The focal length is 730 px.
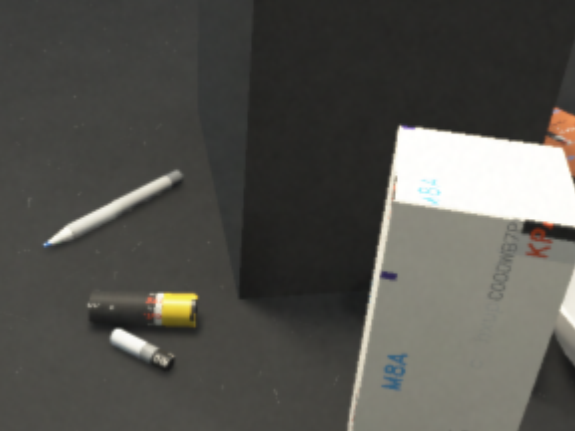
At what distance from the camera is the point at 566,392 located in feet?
1.558

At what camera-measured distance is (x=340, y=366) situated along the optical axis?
47.6cm

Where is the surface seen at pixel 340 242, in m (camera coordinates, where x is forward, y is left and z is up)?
(0.508, -0.036, -0.018)

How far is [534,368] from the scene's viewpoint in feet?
1.049

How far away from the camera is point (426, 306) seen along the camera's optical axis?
0.311 meters

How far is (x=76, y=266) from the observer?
53.4 centimetres

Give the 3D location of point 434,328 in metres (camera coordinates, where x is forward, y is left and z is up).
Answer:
(0.317, -0.061, -0.047)

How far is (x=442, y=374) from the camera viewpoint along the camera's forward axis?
1.085 ft

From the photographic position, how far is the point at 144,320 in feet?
1.575

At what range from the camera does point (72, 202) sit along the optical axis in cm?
60.0

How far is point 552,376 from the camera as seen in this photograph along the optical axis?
0.485 m
